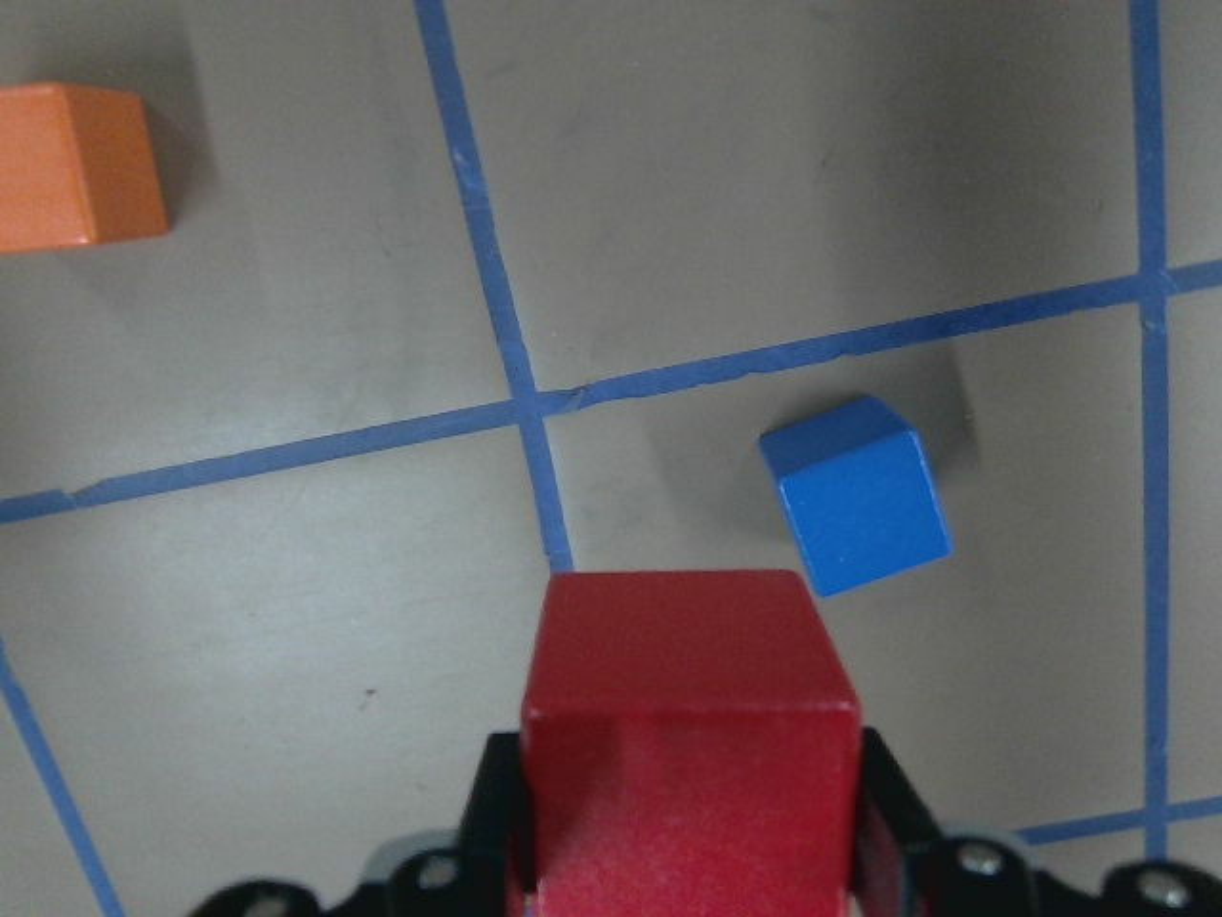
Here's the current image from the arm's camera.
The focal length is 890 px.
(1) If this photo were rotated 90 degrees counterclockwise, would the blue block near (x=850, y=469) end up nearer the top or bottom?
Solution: Top
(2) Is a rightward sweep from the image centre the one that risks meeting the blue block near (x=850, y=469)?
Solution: Yes
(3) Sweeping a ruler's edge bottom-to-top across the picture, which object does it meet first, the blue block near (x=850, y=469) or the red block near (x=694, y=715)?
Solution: The red block
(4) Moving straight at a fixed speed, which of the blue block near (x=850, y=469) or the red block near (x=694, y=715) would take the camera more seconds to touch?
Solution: The blue block
